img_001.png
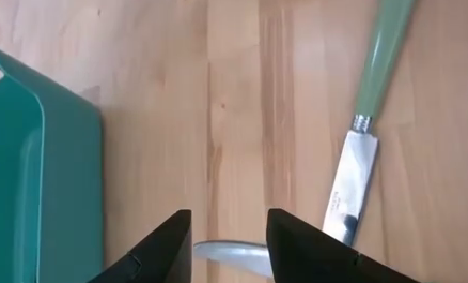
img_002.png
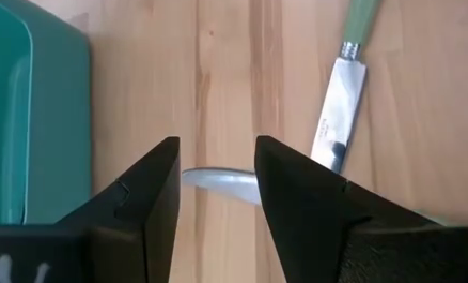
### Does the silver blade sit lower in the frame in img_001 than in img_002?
yes

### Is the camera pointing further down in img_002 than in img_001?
yes

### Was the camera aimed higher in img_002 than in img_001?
no

